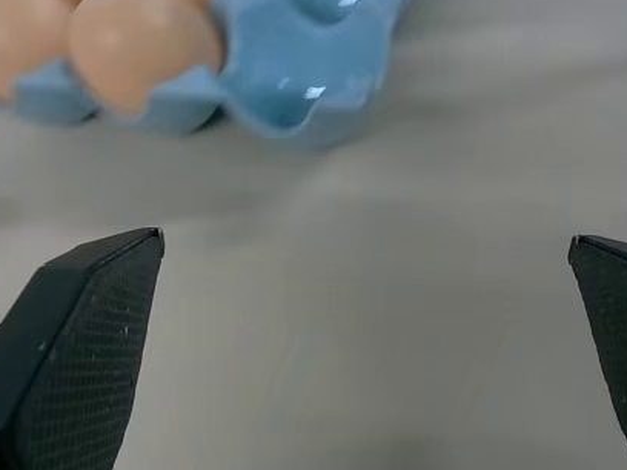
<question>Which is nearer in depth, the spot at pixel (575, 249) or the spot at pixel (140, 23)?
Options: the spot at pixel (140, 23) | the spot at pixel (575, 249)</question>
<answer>the spot at pixel (575, 249)</answer>
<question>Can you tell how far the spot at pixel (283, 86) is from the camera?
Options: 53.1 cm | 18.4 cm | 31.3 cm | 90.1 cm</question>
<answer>18.4 cm</answer>
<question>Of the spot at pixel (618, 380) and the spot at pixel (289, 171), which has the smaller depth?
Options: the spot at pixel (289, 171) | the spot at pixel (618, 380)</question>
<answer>the spot at pixel (618, 380)</answer>
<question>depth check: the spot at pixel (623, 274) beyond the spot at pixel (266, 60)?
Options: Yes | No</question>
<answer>No</answer>
